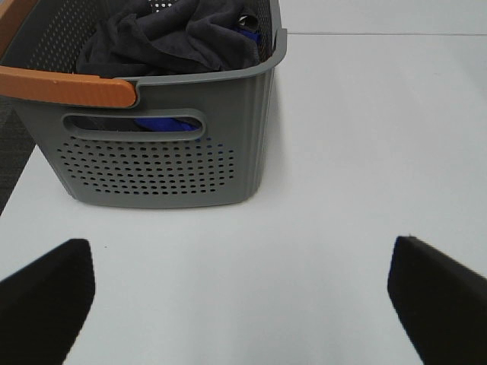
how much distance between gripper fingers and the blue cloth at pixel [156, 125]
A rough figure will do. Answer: 14 inches.
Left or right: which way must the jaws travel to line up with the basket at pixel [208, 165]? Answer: Left.
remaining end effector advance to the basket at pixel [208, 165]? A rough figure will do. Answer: 10 inches.
